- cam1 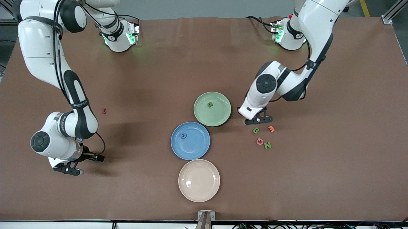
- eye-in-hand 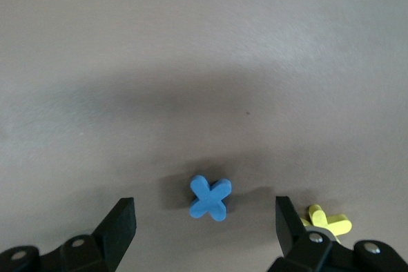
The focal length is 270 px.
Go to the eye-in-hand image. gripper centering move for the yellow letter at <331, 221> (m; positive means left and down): (-0.076, 0.007)
